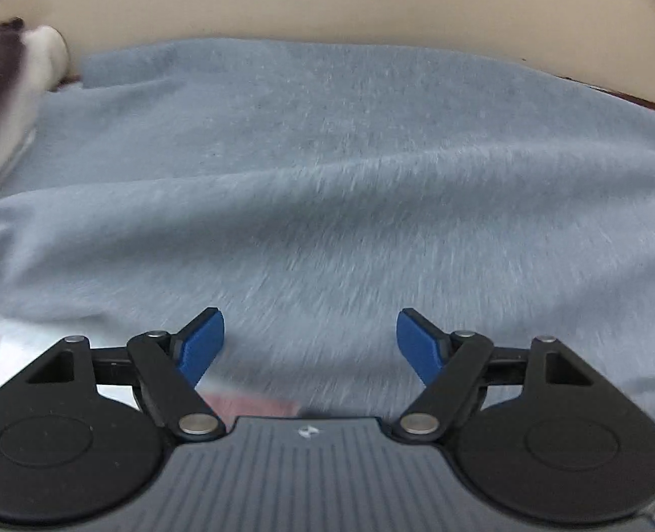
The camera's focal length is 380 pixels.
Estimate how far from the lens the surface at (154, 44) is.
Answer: 32.4 centimetres
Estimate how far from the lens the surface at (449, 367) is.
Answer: 8.8 centimetres
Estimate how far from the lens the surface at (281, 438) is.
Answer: 6.1 centimetres
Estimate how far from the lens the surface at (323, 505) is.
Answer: 4.7 centimetres
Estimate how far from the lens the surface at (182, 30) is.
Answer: 31.3 centimetres
